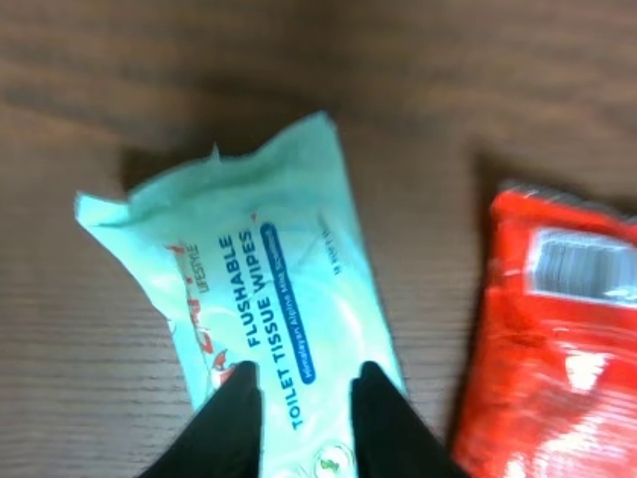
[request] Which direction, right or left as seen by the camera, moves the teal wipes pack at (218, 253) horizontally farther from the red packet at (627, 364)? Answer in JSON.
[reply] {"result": "left"}
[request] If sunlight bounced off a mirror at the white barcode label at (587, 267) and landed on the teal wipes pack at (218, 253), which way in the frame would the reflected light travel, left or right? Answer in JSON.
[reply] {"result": "left"}
